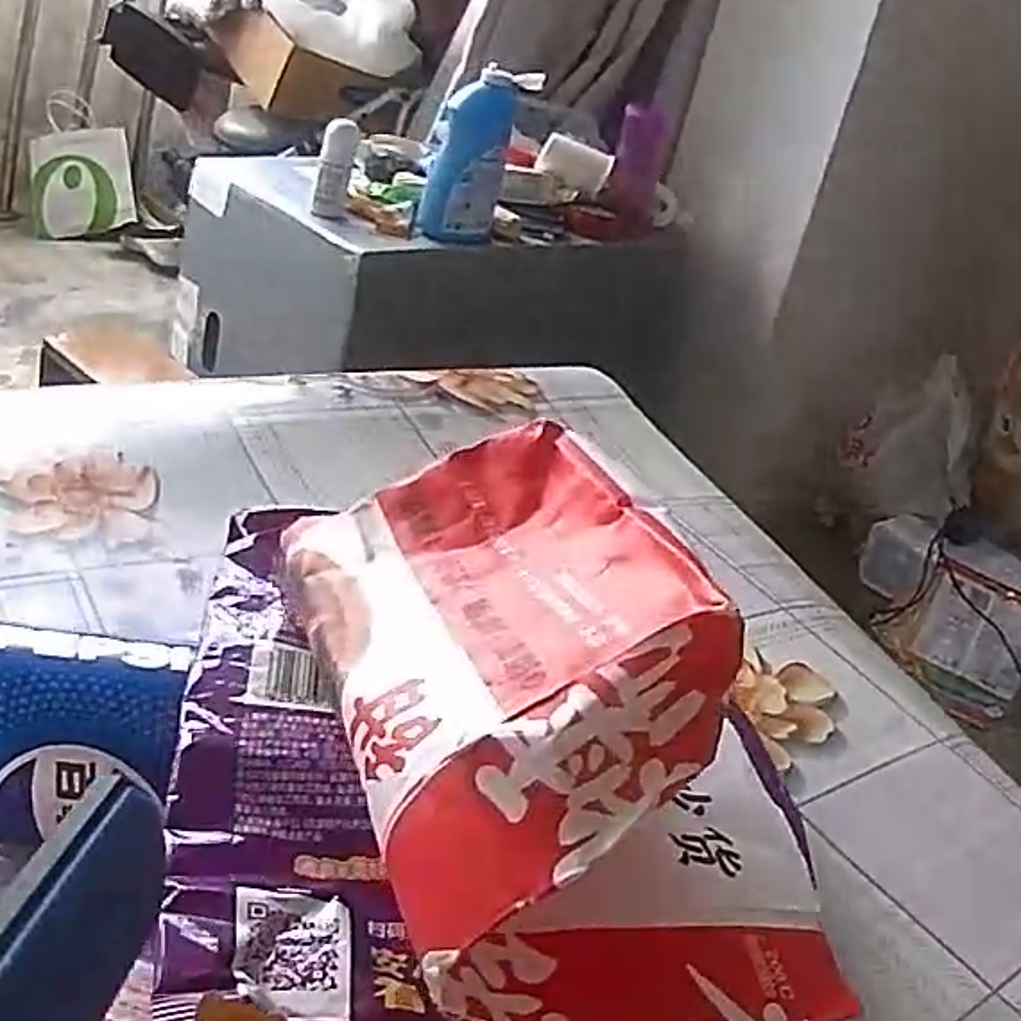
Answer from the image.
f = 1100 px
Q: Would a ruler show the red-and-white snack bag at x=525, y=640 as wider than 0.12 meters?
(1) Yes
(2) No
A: 2
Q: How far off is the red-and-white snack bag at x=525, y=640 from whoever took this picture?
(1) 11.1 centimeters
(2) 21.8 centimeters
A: 2
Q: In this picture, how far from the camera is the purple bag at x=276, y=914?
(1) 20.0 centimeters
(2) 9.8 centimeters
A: 1
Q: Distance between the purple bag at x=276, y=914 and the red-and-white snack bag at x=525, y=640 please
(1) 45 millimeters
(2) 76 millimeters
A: 2
